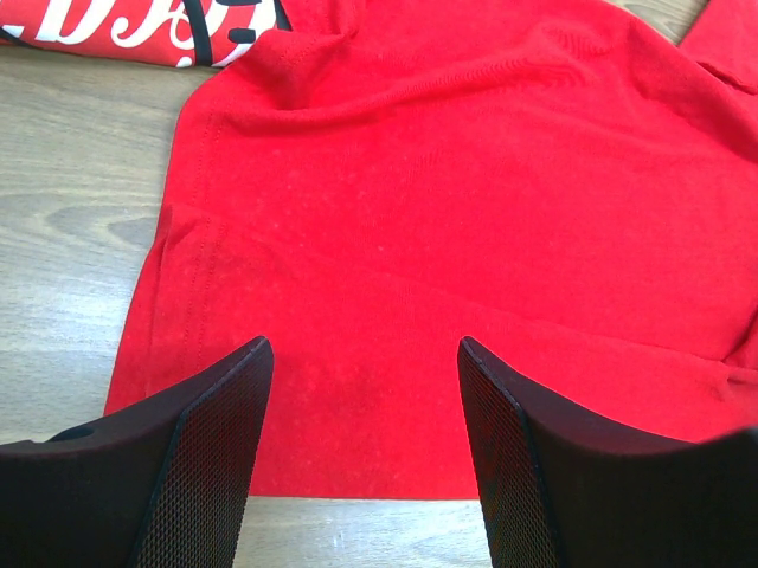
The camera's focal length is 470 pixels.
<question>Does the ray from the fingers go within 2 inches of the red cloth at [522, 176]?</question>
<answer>no</answer>
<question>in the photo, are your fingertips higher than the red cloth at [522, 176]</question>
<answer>no</answer>
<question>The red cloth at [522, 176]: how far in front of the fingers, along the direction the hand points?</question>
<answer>roughly 0.164 meters</answer>
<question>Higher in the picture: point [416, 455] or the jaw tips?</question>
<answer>the jaw tips</answer>
